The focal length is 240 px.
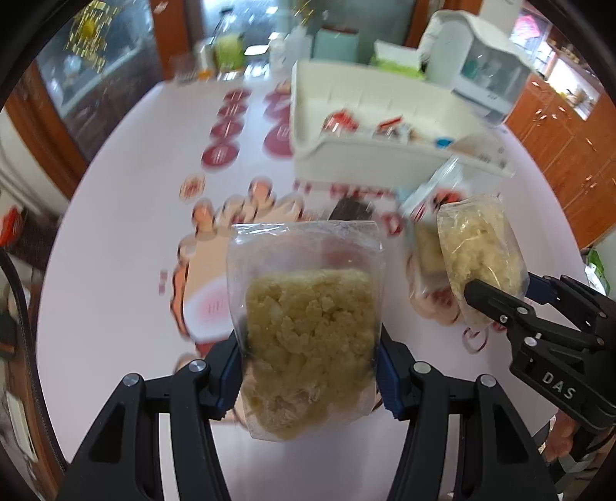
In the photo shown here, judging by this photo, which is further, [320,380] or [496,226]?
[496,226]

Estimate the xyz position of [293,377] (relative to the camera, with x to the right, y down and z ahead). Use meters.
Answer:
(-0.005, 0.048, 0.090)

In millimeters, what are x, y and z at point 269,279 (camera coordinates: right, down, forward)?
(-14, 7, 92)

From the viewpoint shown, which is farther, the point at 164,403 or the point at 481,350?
the point at 481,350

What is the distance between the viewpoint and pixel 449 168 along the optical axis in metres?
0.21

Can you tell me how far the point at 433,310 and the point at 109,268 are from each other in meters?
0.38

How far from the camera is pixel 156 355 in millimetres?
187

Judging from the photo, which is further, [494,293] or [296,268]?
[494,293]

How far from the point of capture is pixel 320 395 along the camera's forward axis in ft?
0.30

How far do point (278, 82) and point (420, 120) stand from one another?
31.5 cm

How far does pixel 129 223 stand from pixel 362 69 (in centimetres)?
43.5

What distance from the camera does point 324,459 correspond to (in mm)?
159

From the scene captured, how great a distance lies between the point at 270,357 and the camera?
0.09 m

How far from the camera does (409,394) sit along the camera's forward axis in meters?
0.07

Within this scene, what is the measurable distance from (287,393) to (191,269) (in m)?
0.18

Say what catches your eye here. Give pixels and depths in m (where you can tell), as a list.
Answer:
- table (115, 239): 0.234 m
- white box-like appliance (481, 65)
- white bin (385, 162): 0.228 m

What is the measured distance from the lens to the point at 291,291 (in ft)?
0.29

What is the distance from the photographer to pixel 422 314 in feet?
0.73
